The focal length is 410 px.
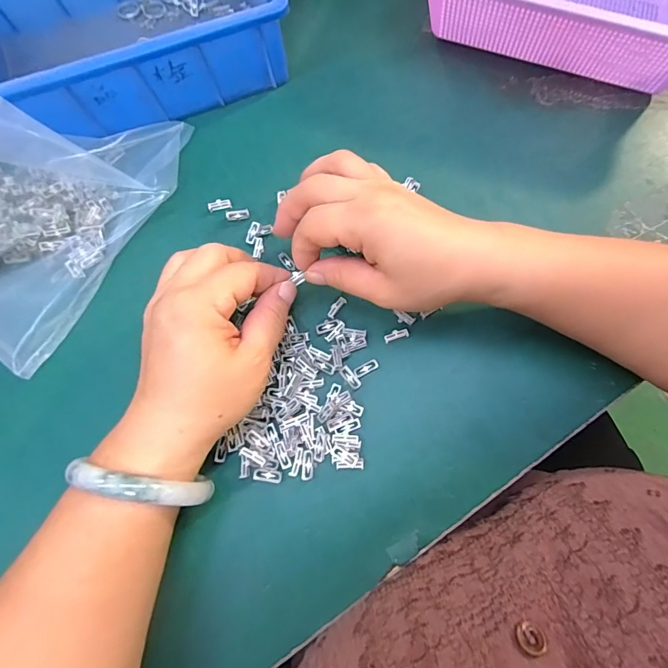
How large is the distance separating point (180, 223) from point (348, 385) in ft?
0.584

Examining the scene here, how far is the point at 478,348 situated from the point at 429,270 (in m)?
0.094

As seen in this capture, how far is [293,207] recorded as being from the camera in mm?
241

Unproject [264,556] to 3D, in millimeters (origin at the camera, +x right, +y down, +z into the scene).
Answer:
(-36, 123, 253)

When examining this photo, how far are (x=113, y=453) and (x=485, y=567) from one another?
0.625ft

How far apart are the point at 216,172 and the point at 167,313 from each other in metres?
0.168

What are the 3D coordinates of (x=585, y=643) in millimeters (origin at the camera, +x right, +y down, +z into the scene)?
(105, 125, 172)

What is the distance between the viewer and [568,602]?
18.6 cm

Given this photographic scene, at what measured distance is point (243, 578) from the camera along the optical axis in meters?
0.251

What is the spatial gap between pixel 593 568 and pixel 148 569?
0.684 ft

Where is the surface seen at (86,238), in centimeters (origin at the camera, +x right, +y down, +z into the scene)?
(-17.7, -7.3, 31.3)

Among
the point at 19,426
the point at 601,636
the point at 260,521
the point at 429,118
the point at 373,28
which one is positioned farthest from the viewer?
the point at 373,28

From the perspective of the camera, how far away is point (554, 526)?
0.211m

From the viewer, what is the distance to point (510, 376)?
26.7 cm

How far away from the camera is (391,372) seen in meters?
0.271

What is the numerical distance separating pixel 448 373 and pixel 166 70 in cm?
30.3

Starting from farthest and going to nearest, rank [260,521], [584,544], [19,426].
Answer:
[19,426]
[260,521]
[584,544]

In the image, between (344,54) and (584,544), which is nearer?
(584,544)

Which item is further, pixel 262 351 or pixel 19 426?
pixel 19 426

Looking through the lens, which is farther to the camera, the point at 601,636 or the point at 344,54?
the point at 344,54

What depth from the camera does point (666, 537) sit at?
0.592ft

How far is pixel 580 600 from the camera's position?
18.3 cm

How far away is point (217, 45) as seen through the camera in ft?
0.951
